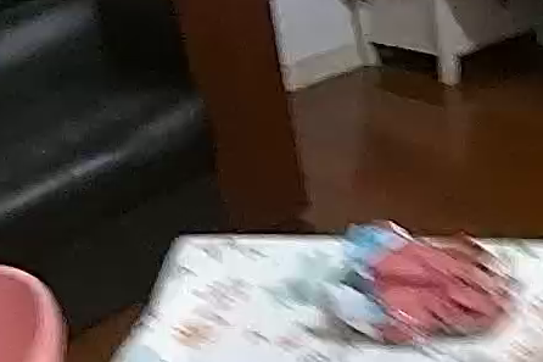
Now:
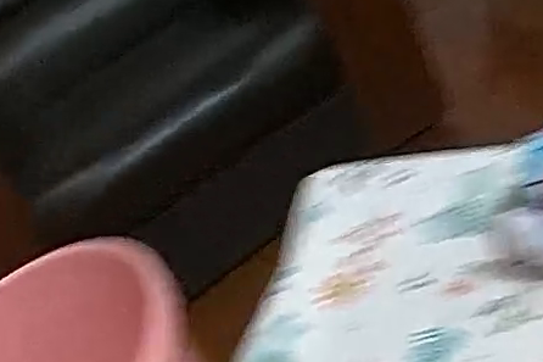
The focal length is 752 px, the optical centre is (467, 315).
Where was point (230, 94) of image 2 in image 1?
[113, 160]
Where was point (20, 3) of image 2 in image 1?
out of view
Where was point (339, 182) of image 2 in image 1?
[204, 247]
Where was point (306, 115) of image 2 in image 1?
[179, 190]
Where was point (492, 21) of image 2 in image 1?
[367, 127]
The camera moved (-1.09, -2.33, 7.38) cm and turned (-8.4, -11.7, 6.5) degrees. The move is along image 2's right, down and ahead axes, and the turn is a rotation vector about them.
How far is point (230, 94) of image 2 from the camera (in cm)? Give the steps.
In image 1: (113, 160)
Lens distortion: too large to triangulate
Depth by eye ≈ 107.2 cm
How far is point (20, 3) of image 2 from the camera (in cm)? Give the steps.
In image 1: out of view, so can't triangulate
Depth by eye ≈ 121.8 cm
